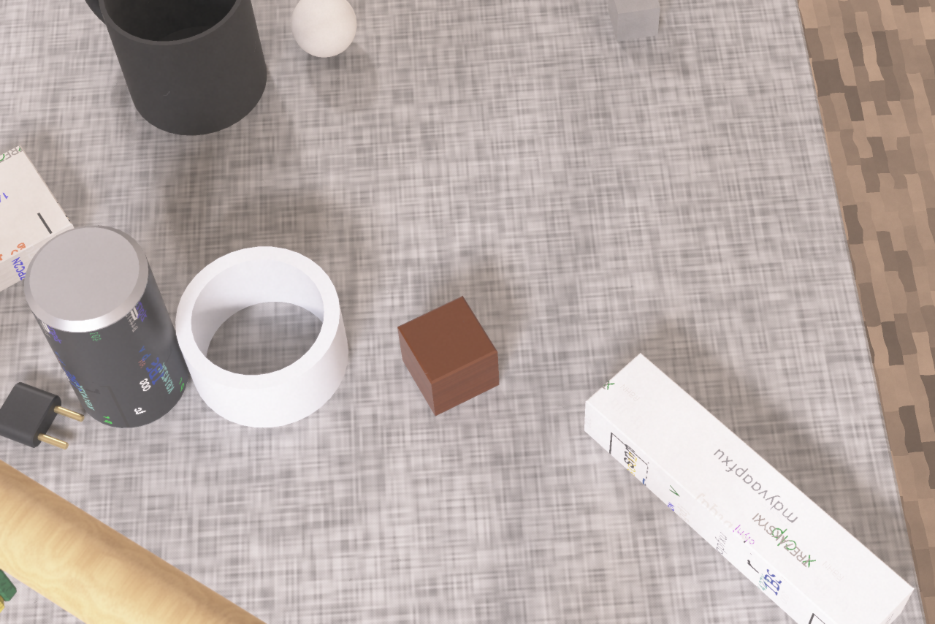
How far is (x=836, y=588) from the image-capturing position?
2.808 ft

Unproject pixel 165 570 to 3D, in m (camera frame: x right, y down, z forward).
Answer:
(-0.088, 0.075, 0.482)

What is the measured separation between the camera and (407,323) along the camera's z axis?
3.087 feet

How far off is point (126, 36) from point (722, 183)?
375 millimetres

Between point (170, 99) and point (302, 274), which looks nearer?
point (302, 274)

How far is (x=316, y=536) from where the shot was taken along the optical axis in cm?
92.3

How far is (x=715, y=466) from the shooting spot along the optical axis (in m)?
0.893

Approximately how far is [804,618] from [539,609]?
141 millimetres

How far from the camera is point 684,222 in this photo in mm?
1018

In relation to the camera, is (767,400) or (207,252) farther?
(207,252)

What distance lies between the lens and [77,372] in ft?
2.962

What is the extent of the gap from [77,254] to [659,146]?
37.7 centimetres

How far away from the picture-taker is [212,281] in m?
0.957

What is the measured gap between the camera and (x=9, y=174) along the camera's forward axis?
102.3cm

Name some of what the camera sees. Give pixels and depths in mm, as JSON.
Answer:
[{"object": "charger", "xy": [32, 416], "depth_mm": 952}]

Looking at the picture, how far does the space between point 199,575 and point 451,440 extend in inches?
6.33

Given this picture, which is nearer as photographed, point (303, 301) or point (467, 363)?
point (467, 363)

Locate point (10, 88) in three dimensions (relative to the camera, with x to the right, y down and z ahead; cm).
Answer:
(-30.1, -14.8, 109.2)
